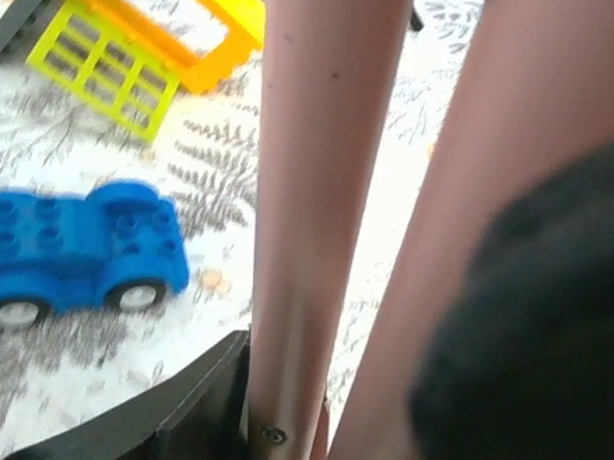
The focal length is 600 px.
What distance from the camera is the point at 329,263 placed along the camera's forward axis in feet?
0.26

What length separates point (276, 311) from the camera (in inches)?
3.41

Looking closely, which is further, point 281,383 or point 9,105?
point 9,105

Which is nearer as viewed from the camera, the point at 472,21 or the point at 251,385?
the point at 251,385

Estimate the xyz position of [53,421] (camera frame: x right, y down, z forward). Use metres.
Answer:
(-0.030, 0.023, 0.076)

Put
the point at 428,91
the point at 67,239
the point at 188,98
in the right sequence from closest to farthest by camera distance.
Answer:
the point at 67,239
the point at 188,98
the point at 428,91

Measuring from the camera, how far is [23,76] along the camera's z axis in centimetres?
35.5

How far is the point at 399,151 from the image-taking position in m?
0.38

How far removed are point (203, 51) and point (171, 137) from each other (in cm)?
7.8

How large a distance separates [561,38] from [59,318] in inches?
10.57

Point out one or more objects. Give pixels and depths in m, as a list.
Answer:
- toy car (65, 253): 0.259 m
- yellow-green block (97, 66): 0.339 m

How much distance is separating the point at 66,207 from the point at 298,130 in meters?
0.23

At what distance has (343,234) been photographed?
7.6 cm

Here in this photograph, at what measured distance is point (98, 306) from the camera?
0.913ft

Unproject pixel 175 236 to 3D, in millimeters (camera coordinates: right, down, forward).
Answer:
(-59, 3, 284)

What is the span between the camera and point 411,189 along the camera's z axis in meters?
0.36

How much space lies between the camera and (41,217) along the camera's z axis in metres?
0.27

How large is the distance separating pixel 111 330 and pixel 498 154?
0.25 meters
